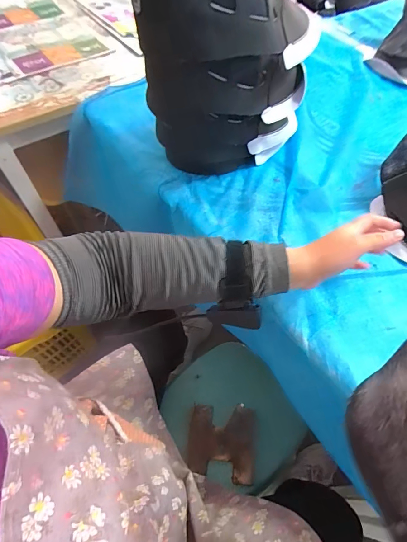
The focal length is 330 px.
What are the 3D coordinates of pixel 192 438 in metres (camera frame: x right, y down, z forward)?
(-0.019, 0.339, 0.659)

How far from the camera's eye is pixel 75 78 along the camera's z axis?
32.08 inches

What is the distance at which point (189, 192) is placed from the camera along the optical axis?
2.017ft

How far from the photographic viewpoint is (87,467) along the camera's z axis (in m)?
0.290

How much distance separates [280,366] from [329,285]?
5.85 inches

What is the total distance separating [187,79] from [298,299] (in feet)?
1.120

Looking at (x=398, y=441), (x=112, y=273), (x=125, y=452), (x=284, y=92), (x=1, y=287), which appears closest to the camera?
(x=398, y=441)

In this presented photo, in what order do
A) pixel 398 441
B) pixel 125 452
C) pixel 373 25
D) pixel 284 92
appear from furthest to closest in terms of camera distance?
pixel 373 25, pixel 284 92, pixel 125 452, pixel 398 441

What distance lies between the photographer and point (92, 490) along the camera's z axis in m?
0.279

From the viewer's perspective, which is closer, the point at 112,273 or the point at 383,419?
the point at 383,419

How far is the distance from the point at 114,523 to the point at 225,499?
379 mm

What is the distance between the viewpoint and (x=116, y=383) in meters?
0.610

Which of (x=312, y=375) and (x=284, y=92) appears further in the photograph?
(x=284, y=92)

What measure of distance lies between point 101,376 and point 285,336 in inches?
13.78

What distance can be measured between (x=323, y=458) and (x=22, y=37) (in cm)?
138.8

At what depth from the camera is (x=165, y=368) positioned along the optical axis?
0.896 meters

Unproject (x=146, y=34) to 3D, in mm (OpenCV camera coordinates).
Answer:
(-68, -291, 439)

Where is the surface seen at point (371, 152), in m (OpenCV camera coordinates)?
(0.353, -0.245, 0.678)

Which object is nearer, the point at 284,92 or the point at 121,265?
the point at 121,265

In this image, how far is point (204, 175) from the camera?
64.3 cm

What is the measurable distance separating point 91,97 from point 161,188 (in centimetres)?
30.2

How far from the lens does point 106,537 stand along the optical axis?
0.251 metres

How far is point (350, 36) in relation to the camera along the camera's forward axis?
1.031 metres
